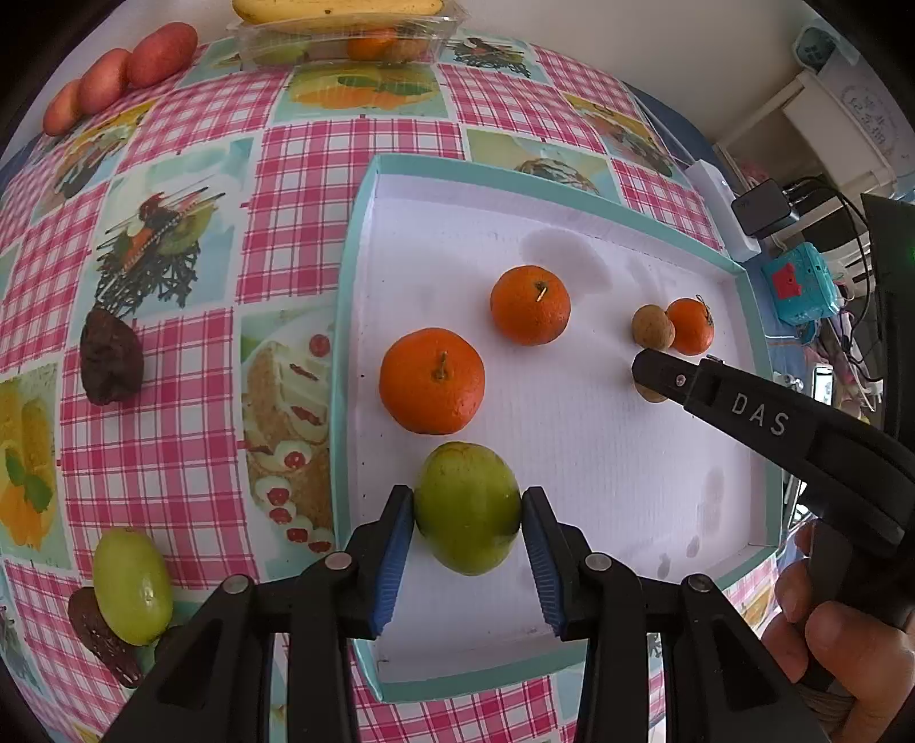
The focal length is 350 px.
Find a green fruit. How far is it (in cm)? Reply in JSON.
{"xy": [468, 496], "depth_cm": 10.6}
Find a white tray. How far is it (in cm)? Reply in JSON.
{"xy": [659, 491], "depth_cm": 17.6}
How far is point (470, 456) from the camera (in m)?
0.114
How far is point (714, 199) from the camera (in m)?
0.251
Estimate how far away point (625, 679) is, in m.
0.041
